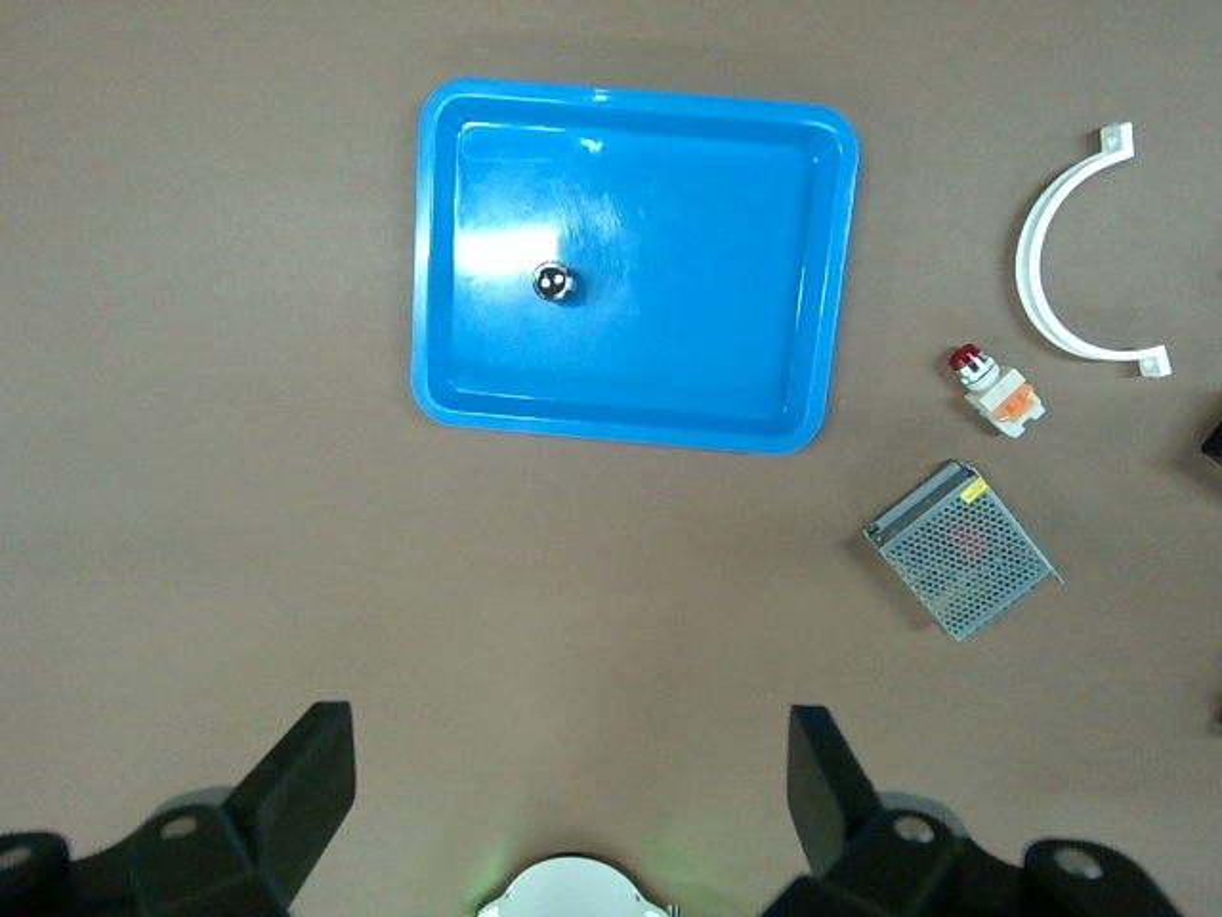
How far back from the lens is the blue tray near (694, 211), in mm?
Estimated at 589 millimeters.

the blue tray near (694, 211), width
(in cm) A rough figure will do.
33 centimeters, roughly.

